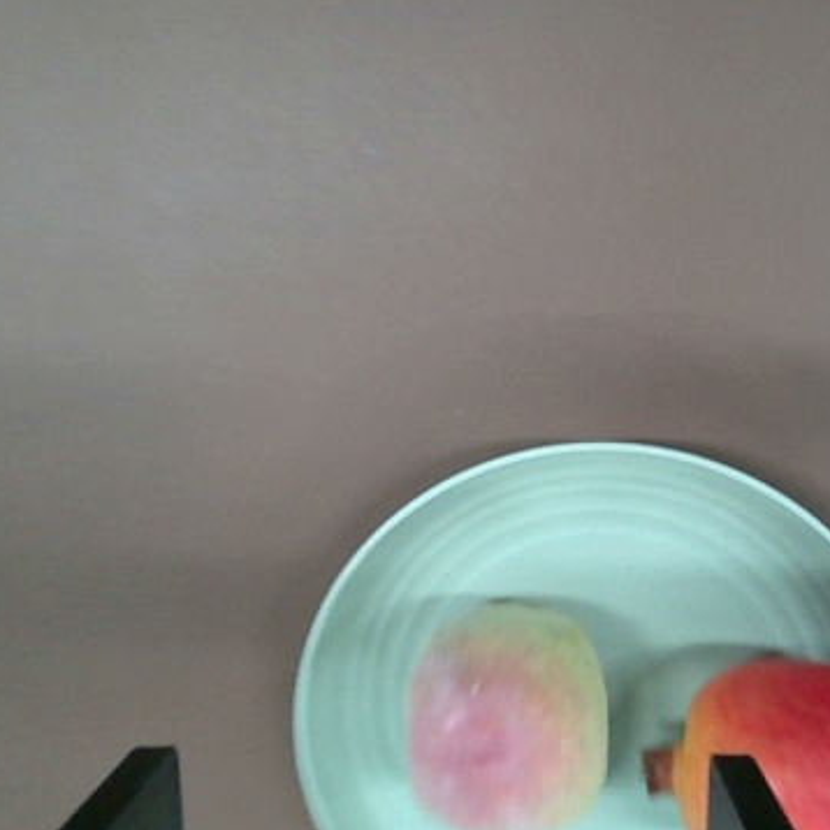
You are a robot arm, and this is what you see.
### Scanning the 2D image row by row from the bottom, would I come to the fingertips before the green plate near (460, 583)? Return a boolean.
true

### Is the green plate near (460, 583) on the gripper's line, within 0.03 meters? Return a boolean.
true

